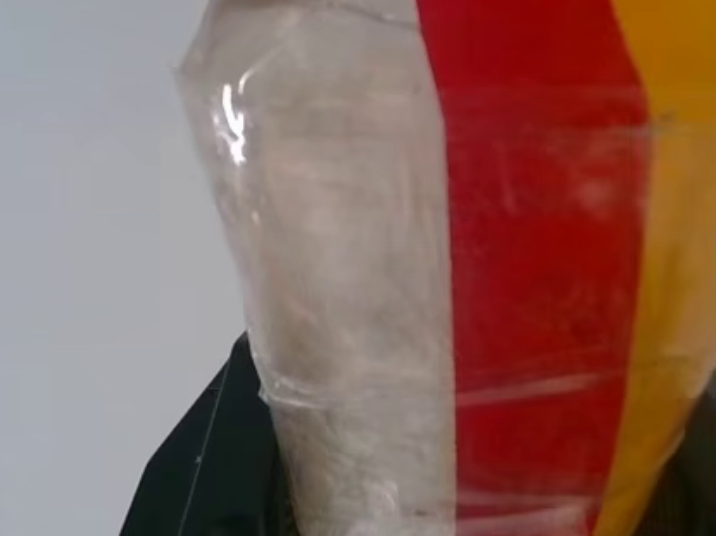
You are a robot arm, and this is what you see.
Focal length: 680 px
The surface at (137, 511) closer than 10cm to the lens? True or false?
True

depth of the surface at (313, 459)
About 6.6cm.

distance camera the surface at (618, 516)
About 6.5cm.

